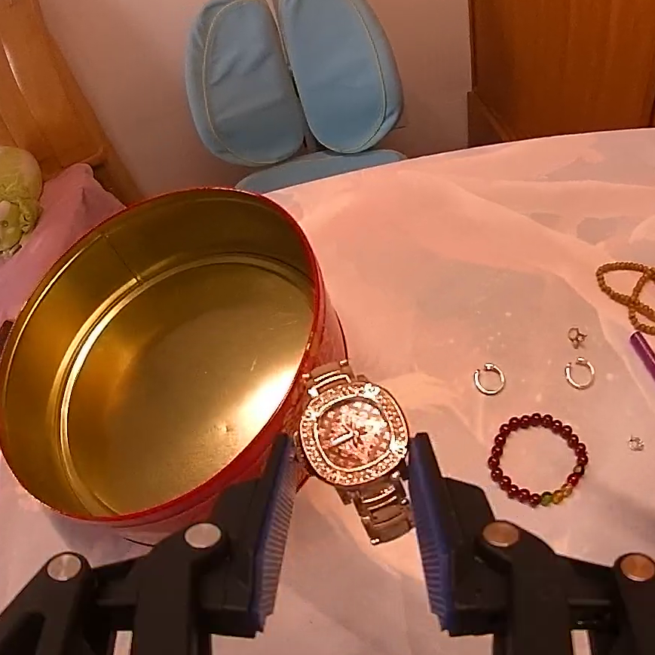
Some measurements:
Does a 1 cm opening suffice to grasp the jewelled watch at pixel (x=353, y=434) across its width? no
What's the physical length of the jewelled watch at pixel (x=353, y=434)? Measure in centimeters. 5.8 cm
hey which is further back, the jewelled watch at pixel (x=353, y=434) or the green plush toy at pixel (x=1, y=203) the green plush toy
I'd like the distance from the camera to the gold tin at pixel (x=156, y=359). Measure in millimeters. 365 mm
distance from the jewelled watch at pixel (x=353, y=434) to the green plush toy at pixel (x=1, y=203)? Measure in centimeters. 111.3 cm
